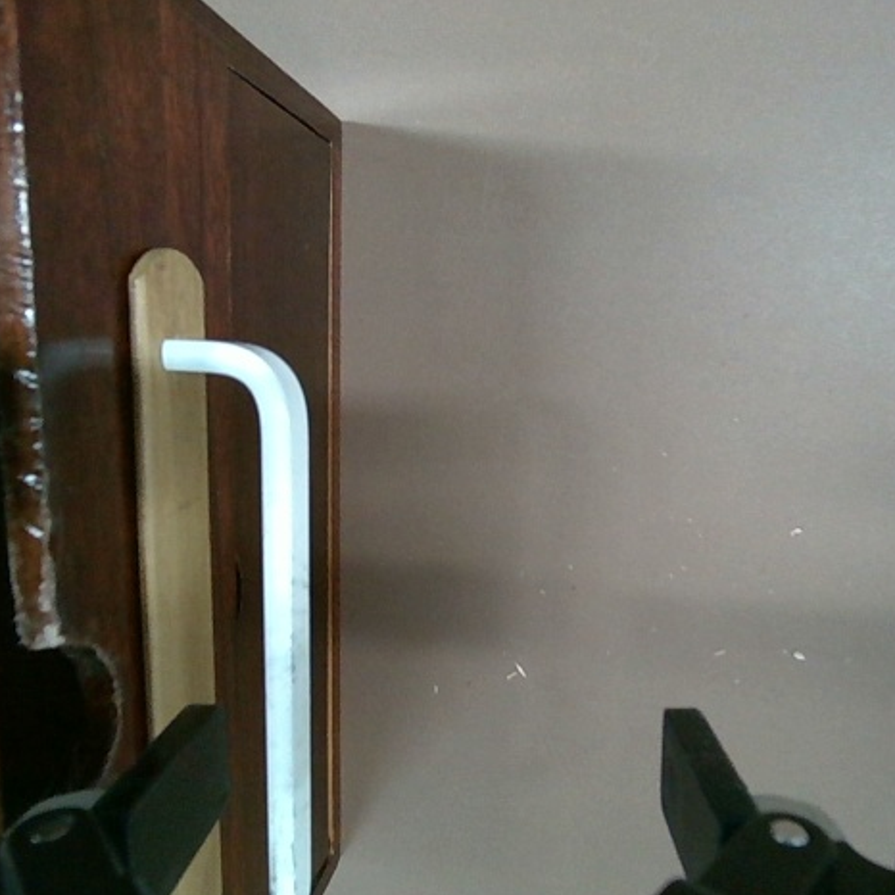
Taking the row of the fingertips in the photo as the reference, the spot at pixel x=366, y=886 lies below it.
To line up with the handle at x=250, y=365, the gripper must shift left.
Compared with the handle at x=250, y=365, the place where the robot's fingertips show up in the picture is lower.
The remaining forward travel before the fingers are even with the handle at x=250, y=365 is 1.5 cm.
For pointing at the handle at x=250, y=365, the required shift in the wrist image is up.
